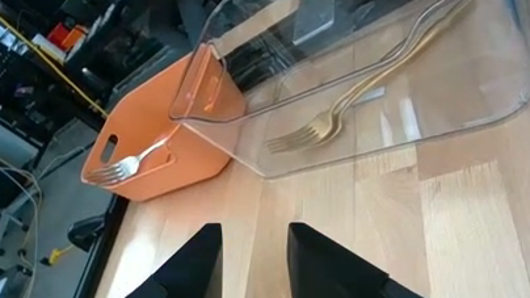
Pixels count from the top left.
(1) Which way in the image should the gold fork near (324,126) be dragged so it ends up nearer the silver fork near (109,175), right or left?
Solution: Left.
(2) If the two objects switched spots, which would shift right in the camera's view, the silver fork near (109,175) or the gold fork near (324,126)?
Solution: The silver fork.
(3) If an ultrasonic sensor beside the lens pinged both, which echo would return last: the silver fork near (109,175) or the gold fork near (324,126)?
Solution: The silver fork.
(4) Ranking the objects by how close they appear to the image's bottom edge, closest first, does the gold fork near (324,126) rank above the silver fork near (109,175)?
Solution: No.
